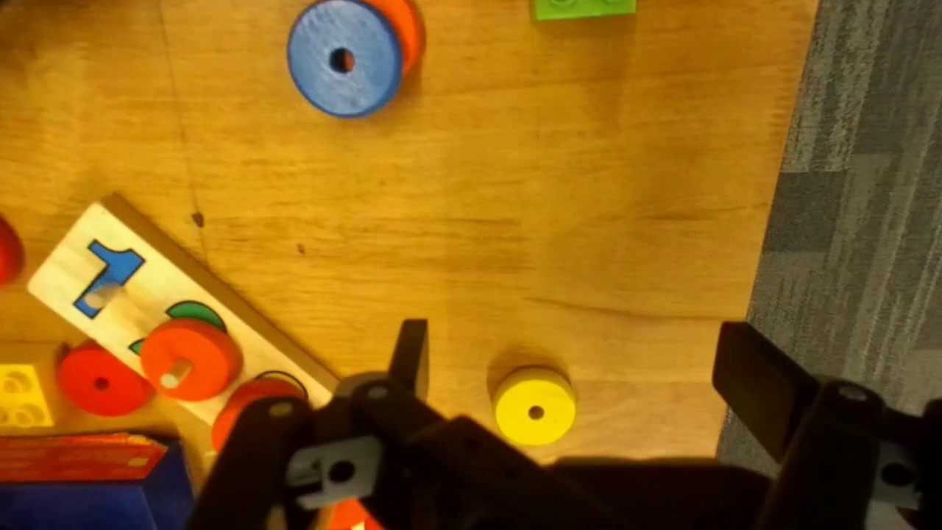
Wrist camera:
### What gripper opening do I need for the round yellow block seen at (520,409)? Use centimeters.
roughly 3.7 cm

### Work out how far the pegged wooden board seen at (157,281) is from the round yellow block seen at (520,409). Use centimeters.
roughly 16.0 cm

### Please report the distance between the lens and the pegged wooden board seen at (157,281). Use centimeters.
roughly 21.7 cm

